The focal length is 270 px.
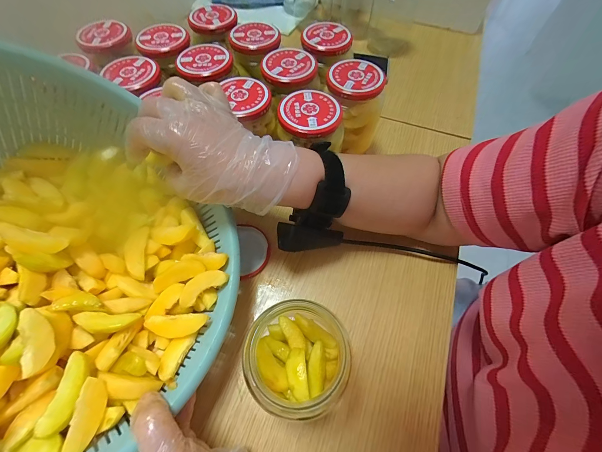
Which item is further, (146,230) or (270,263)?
(270,263)

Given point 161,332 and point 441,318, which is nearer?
point 161,332

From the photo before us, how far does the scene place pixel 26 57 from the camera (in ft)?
0.706

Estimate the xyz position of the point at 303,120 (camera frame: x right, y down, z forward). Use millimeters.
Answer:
(3, -113, 292)

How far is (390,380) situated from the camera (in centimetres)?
27.7

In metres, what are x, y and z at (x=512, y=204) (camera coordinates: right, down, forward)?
(0.183, -0.019, 0.235)

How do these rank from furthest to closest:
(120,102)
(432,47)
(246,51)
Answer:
(432,47), (246,51), (120,102)

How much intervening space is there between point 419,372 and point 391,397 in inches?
1.55

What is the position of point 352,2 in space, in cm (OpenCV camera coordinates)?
(11.5, -50.3, 61.3)

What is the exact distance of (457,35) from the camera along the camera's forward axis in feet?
1.995

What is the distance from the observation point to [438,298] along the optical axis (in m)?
0.320

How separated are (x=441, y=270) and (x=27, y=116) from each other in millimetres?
465

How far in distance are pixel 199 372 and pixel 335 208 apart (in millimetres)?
185

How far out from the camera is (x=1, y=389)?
187mm

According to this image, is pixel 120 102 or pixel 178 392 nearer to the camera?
pixel 178 392

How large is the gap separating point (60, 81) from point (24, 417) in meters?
0.262

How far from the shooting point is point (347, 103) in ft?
1.077

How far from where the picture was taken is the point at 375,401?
0.268 meters

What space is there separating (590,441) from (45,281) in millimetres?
419

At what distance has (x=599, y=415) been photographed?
0.585 ft

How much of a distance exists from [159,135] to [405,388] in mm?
325

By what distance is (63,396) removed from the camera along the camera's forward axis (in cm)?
18.8

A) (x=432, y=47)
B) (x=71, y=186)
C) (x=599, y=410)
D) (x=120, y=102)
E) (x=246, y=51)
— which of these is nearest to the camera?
(x=599, y=410)
